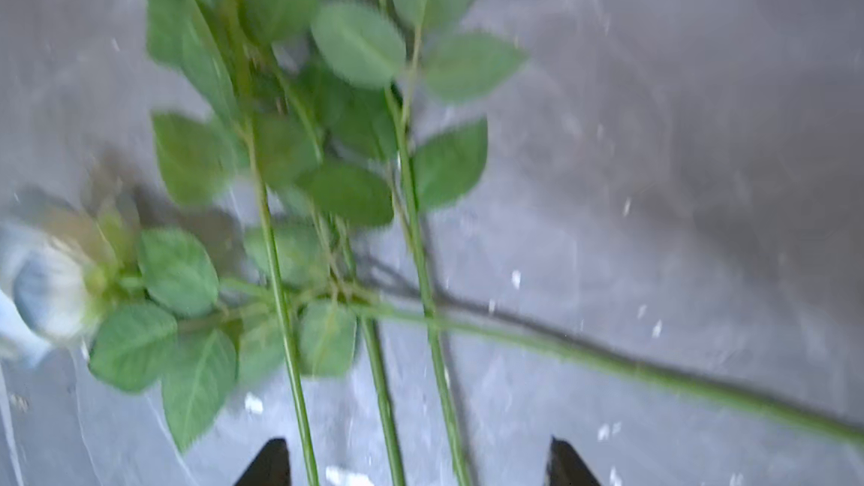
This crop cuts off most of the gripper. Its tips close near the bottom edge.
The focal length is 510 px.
Query: In this wrist-cam shot, is the green leaf seen at (450, 161) right of the fingers?
a. No
b. Yes
Result: b. Yes
Query: What distance is the green leaf seen at (450, 161) from the camera at?
a. 4.6 in
b. 10.0 in
Result: b. 10.0 in
